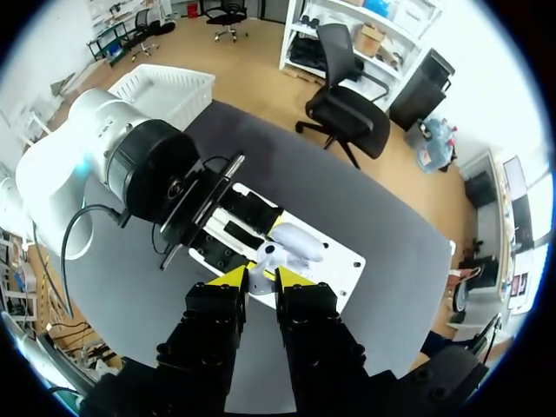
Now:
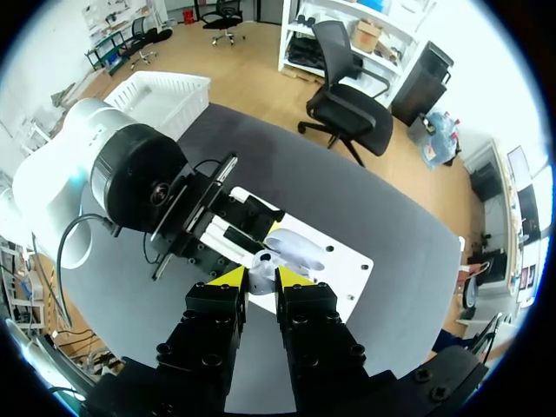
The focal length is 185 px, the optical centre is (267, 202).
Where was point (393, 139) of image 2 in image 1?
[390, 143]
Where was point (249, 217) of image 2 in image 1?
[255, 211]
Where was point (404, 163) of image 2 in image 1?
[399, 167]
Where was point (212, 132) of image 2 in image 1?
[214, 128]
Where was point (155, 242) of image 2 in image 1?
[165, 233]
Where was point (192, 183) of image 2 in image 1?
[202, 178]
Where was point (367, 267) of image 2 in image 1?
[359, 264]
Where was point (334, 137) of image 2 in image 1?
[331, 138]
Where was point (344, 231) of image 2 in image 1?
[338, 229]
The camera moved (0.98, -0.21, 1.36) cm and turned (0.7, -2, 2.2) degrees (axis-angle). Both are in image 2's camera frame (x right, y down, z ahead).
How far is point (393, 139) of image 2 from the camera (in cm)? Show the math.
In image 1: (390, 143)
Lens distortion: too large to triangulate
Depth by eye ≈ 138.1 cm
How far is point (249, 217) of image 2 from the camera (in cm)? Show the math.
In image 1: (255, 211)
Lens distortion: small
Corrected for the turn = (255, 211) rotated by (-0.7, 2, -2.2) degrees = (262, 214)
Shift in x = 262 - 249 = 13 px
Pixels from centre = 262 - 267 = -5 px
Depth = (focal length * move right - pixels from centre * move ahead) / shift = (185 * 0.98 - (-5) * 1.36) / 13 = (181.3 - (-6.8)) / 13 = 188.1 / 13 = 14.5 cm
